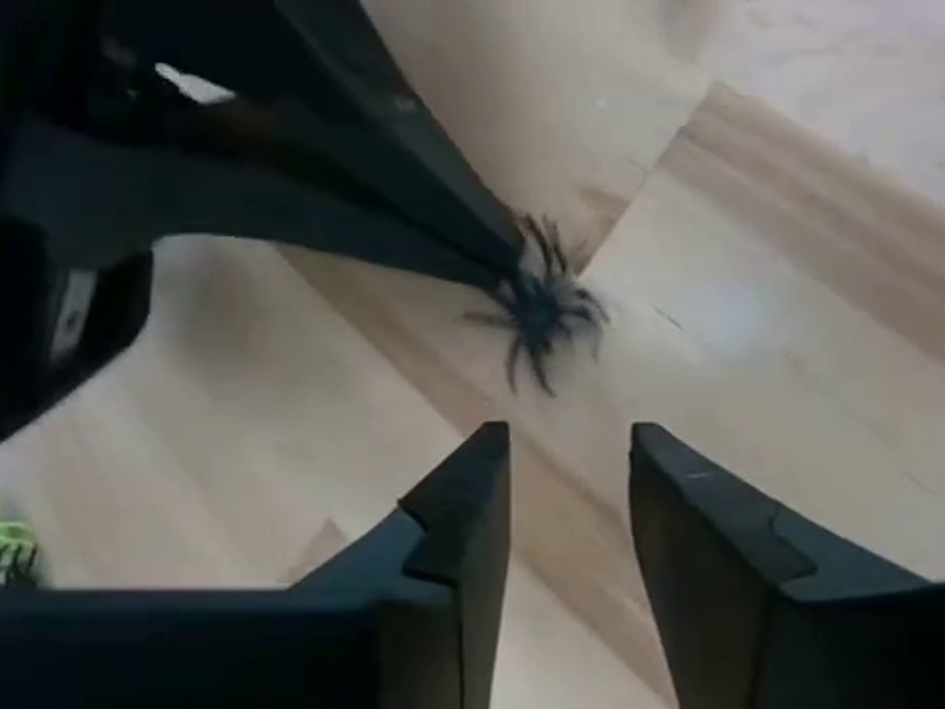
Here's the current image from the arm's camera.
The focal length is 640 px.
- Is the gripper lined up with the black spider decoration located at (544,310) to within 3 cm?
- yes
